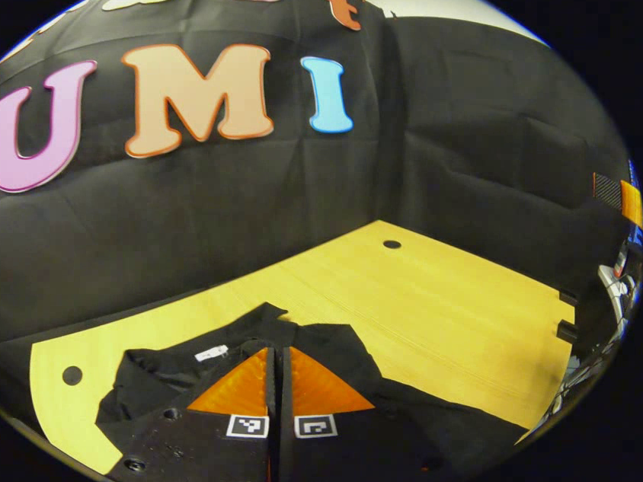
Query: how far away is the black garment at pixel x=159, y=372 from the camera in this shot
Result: 23.7 centimetres.
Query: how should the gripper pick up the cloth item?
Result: pinch a raised fold or an edge of the fabric between the fingers and lift it slowly.
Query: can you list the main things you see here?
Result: a black piece of clothing on a yellow wooden table, a black backdrop with colorful letters on it, and a gripper with orange fingers.
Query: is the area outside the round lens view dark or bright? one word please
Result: dark
